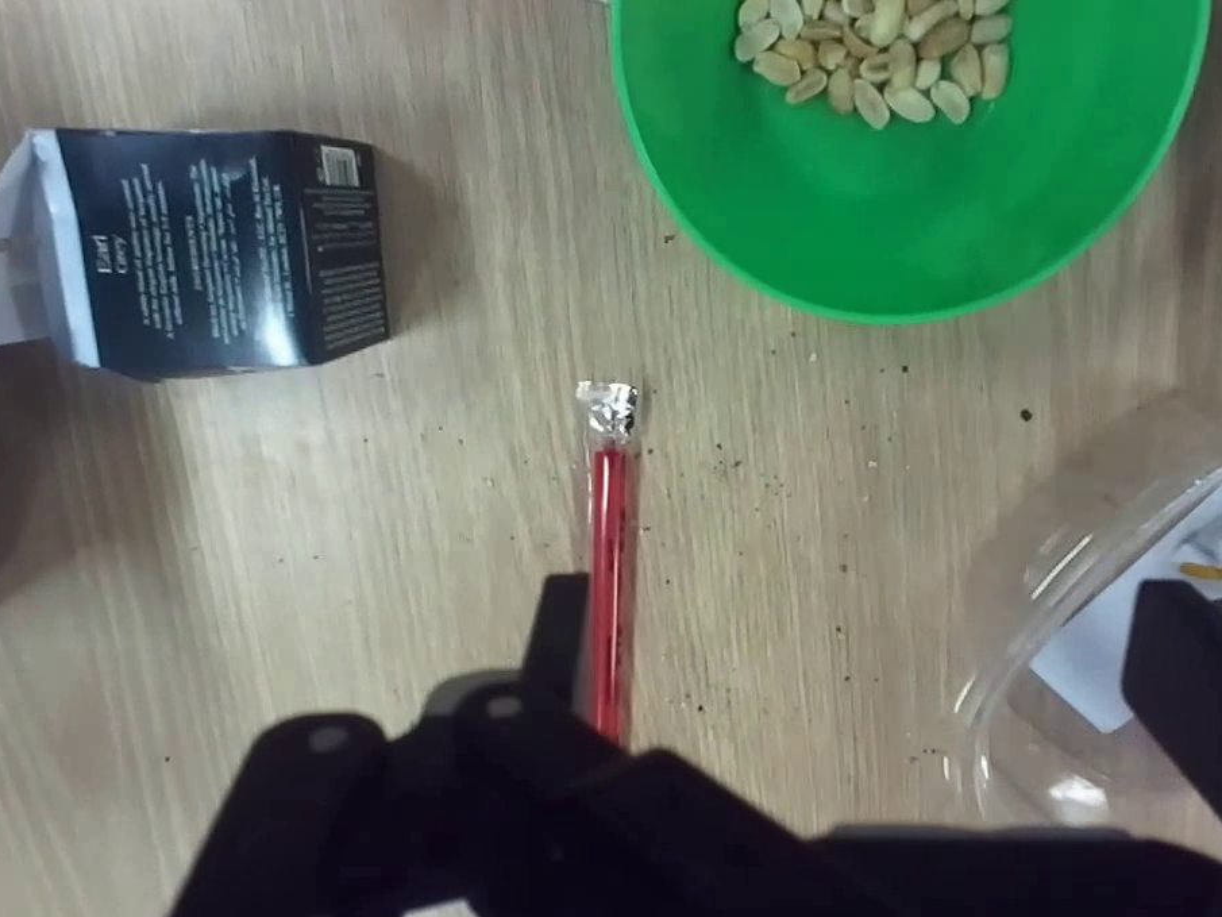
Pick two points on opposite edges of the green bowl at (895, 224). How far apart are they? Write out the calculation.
Actual size ≈ 14.2 cm
Opposite edges: (643, 162), (1159, 162)
Size in pixels = 1159 - 643 = 516 px
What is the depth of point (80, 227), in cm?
28.1
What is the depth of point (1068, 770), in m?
0.391
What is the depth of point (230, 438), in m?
0.372
